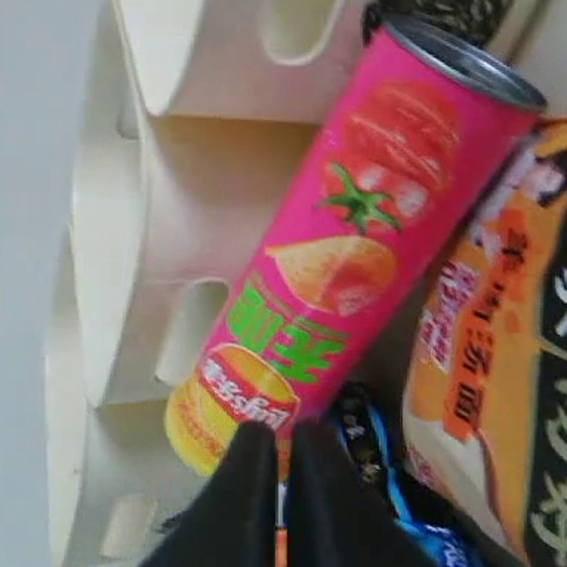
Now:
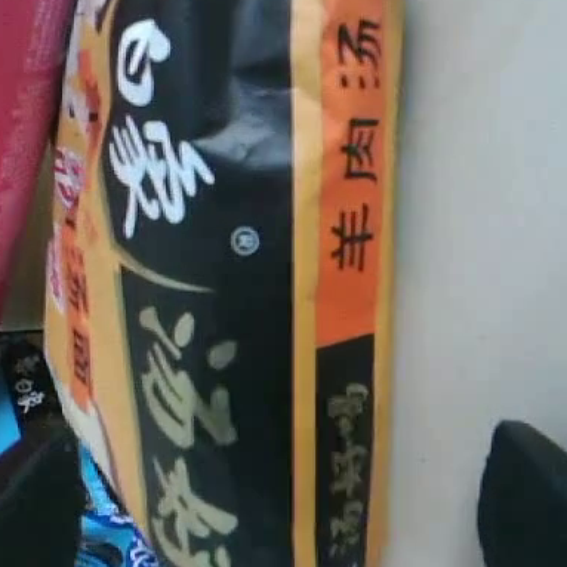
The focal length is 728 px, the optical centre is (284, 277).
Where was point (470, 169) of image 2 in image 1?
out of view
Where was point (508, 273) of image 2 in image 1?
out of view
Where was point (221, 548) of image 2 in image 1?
out of view
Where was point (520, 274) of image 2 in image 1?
out of view
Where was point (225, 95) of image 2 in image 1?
out of view
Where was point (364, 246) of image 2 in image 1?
out of view
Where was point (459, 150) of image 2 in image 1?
out of view
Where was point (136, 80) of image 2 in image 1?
out of view
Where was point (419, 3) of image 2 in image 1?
out of view
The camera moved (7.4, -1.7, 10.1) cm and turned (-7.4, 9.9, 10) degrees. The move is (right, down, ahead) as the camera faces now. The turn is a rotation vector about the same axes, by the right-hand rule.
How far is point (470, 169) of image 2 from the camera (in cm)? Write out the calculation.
Same point in image 1: out of view, so can't triangulate
Estimated depth ≈ 12.3 cm
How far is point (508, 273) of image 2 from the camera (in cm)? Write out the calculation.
Same point in image 1: out of view, so can't triangulate
Estimated depth ≈ 11.9 cm
